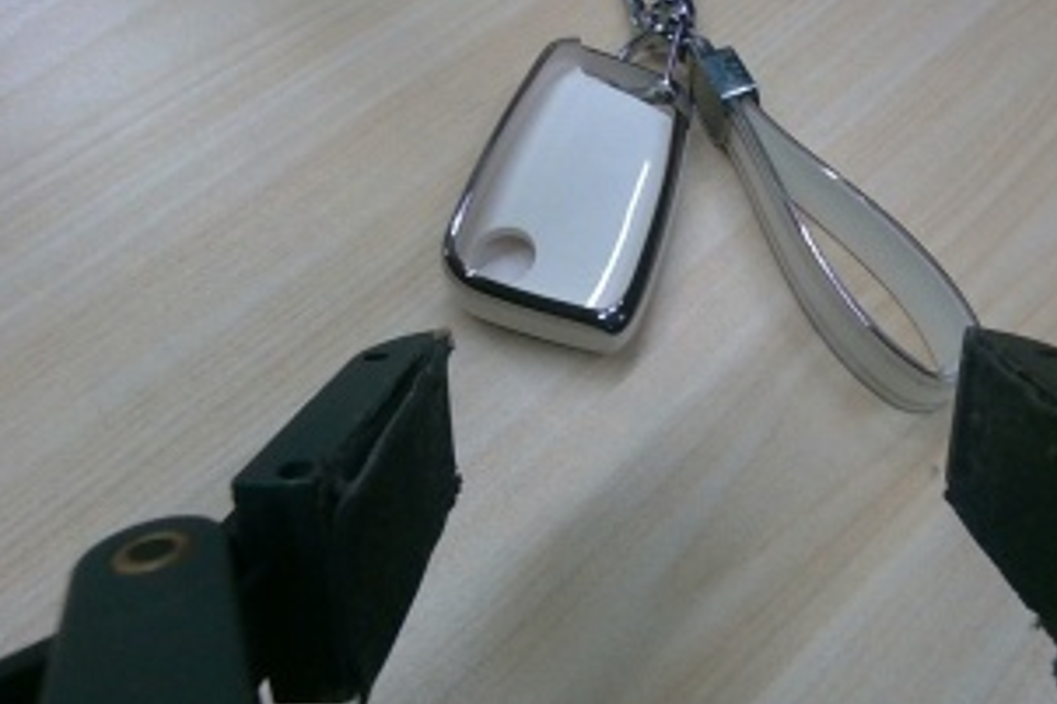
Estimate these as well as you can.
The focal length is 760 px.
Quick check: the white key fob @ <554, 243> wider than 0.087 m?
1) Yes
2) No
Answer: 2
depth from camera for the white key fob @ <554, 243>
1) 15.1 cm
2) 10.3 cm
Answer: 1
